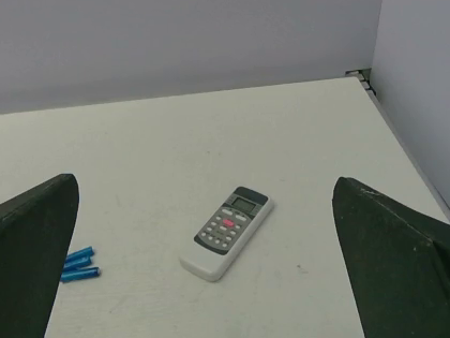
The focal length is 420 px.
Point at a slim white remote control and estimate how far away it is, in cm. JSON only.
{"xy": [215, 246], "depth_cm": 47.0}
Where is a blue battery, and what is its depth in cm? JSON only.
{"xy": [89, 273], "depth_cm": 46.6}
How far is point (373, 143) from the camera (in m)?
0.606
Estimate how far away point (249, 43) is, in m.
0.739
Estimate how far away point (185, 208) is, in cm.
53.9
